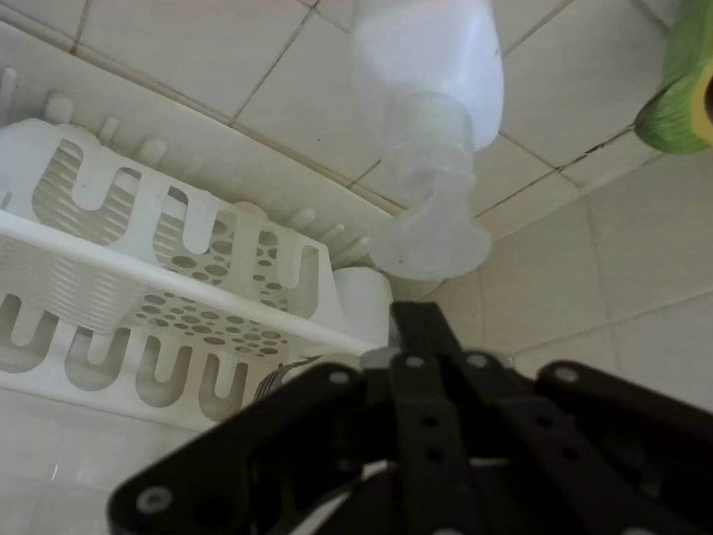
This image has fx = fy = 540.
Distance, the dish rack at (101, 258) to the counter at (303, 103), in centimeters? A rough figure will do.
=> ~17 cm
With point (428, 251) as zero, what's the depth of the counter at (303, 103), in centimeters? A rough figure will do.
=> ~20 cm
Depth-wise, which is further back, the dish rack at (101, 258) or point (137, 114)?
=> point (137, 114)
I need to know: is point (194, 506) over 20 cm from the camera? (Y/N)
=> N
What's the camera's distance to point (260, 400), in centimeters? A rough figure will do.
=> ~11 cm
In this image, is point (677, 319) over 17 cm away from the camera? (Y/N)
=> Y
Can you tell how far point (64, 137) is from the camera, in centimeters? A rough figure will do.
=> ~37 cm
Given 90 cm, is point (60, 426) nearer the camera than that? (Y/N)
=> Y
